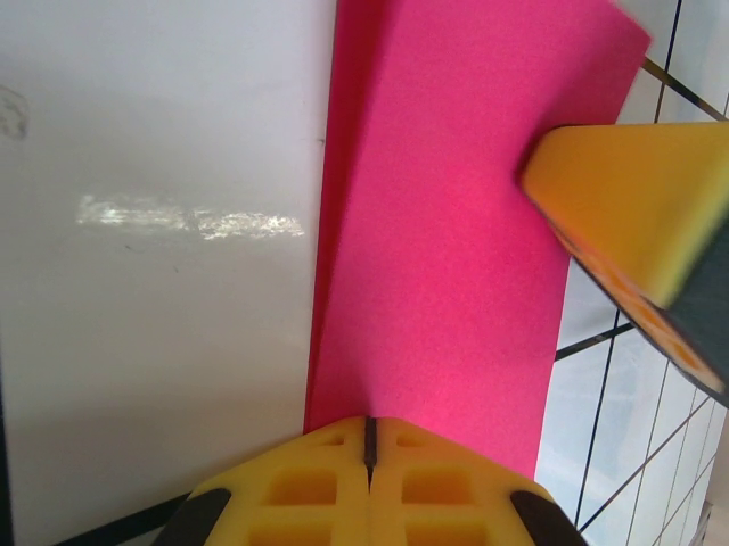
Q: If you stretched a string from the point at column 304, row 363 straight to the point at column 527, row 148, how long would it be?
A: It comes to 7.3 centimetres.
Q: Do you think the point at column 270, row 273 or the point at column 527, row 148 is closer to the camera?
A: The point at column 270, row 273 is nearer the lens.
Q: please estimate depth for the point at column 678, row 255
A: About 7.9 centimetres.
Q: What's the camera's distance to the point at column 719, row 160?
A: Around 7.6 centimetres.
